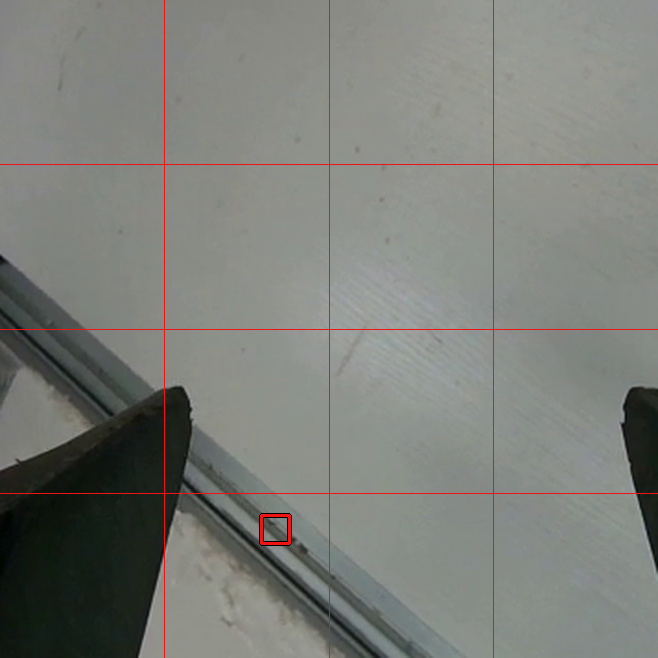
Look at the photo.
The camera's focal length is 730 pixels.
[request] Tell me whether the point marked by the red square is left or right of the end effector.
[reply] The point marked by the red square? left.
